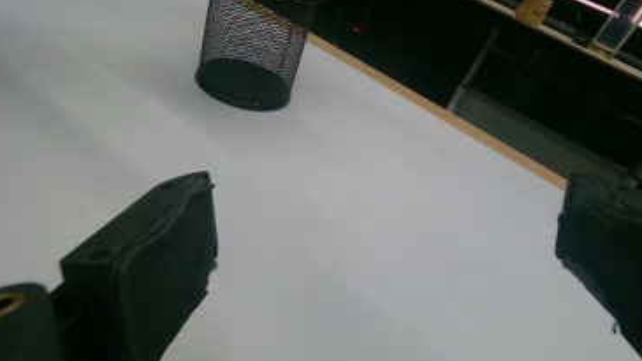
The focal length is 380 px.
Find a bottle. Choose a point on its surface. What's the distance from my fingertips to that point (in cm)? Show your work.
Where the fingertips would meet: pixel (383, 184), depth ≈ 11.2 cm
Bottle: pixel (628, 13), depth ≈ 108.7 cm
Ahead = object depth − fingertip depth = 108.7 − 11.2 = 97.5 cm
Right of the fingertips ≈ 78.2 cm
Down from the fingertips ≈ -43.2 cm
Total distance = √(ahead² + right² + down²) = √(97.5² + 78.2² + (-43.2)²) = 132.2 cm
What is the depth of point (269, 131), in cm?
30.0
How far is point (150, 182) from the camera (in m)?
0.214
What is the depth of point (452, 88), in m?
1.702
